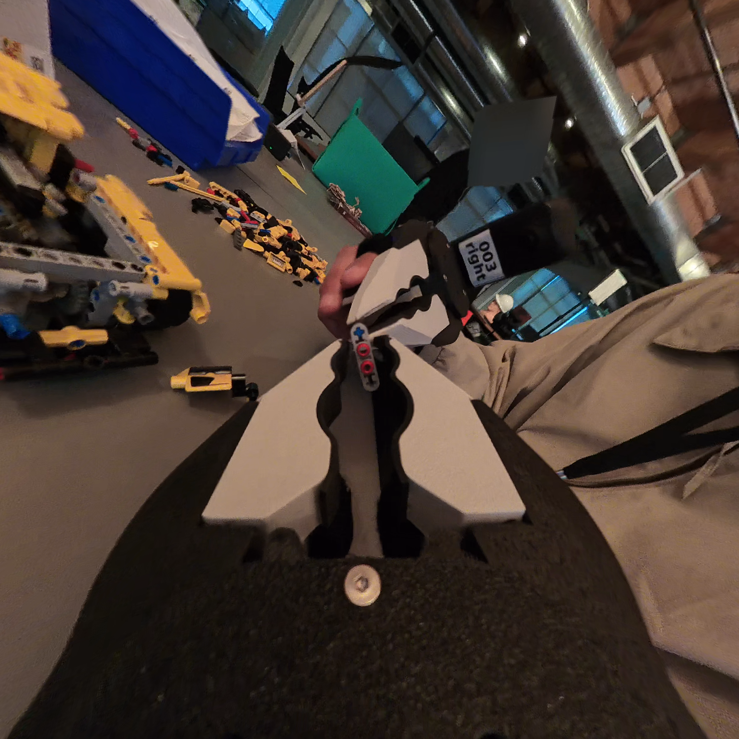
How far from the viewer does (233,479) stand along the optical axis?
71 millimetres

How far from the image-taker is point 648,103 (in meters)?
3.111

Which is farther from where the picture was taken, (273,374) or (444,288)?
(273,374)

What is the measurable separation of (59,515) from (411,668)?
0.467 feet

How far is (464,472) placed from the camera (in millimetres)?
73

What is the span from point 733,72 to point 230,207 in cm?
435.6

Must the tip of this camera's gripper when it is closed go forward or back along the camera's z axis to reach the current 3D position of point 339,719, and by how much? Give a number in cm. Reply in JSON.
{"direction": "back", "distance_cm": 11.5}

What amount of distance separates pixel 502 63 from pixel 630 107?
6.302ft

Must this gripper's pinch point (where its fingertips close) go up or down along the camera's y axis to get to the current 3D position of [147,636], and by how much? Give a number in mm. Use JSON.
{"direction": "down", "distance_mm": 52}

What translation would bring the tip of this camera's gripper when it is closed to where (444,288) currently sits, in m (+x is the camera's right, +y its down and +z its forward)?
(0.056, -0.045, 0.077)

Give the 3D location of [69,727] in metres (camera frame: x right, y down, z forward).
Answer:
(-0.037, 0.044, 0.038)

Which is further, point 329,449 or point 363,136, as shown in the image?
point 363,136

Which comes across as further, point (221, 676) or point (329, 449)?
point (329, 449)

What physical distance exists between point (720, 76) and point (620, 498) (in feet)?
11.416

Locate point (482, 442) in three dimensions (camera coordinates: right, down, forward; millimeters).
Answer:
(29, 19, 81)

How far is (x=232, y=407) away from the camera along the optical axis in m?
0.204

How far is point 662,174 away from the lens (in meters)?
2.931

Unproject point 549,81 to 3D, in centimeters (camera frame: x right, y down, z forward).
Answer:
(208.4, -333.9, 359.9)

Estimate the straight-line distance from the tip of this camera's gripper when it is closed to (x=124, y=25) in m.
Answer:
0.470

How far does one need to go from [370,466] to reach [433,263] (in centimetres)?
17.1

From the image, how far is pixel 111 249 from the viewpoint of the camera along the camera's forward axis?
0.167 metres

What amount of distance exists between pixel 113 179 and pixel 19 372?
13.6 cm

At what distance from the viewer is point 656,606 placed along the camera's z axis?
192 millimetres

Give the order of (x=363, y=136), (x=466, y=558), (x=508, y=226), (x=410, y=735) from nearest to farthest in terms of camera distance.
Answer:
(x=410, y=735) → (x=466, y=558) → (x=508, y=226) → (x=363, y=136)

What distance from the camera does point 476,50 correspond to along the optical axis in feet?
12.531

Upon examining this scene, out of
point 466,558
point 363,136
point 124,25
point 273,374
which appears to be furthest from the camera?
point 363,136

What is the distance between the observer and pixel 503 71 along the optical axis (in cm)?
385.4
